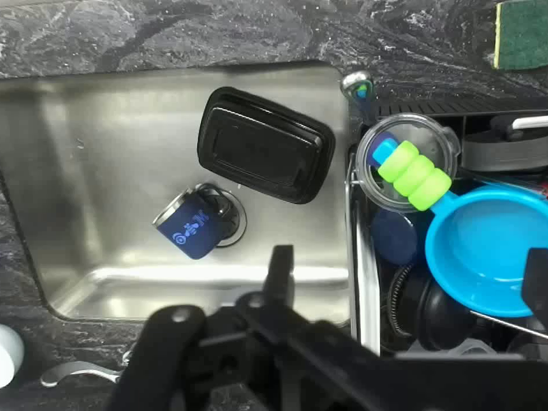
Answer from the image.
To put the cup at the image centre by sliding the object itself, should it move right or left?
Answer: right
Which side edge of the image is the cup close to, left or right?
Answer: left
